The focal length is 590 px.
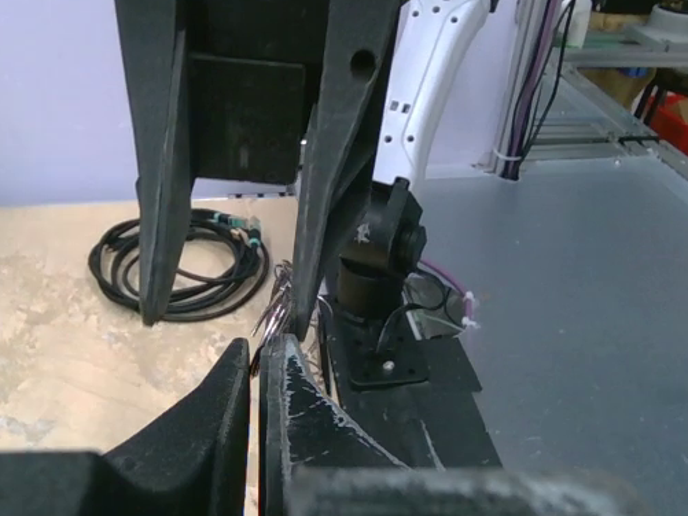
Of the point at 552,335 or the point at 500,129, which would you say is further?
the point at 500,129

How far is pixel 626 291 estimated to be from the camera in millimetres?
649

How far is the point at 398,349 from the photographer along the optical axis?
1.799 ft

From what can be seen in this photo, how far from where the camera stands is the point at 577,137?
3.141ft

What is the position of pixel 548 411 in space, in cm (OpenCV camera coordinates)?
(17.0, 12.8, 51.0)

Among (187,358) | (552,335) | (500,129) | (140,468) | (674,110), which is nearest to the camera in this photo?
(140,468)

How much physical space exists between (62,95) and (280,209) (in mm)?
304

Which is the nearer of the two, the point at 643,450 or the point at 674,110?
the point at 643,450

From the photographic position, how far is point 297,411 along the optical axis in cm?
9.6

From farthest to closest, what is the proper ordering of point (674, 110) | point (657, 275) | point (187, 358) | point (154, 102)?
point (674, 110) > point (657, 275) > point (187, 358) > point (154, 102)

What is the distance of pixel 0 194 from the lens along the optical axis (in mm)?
759

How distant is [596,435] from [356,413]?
0.194m

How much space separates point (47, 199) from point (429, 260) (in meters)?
0.518

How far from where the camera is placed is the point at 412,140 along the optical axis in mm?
489

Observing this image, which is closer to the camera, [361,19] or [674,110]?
[361,19]

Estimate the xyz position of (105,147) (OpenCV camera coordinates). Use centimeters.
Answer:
(-31.3, -14.4, 74.6)

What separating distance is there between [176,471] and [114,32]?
70.9cm

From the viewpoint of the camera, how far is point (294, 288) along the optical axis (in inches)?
6.52

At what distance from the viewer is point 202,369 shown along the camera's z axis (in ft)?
1.715

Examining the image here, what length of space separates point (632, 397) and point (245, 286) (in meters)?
0.375

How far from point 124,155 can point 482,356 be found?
0.515 m

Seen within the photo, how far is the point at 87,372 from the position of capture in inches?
20.05

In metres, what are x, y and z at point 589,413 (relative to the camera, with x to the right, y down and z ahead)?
(0.204, 0.130, 0.510)
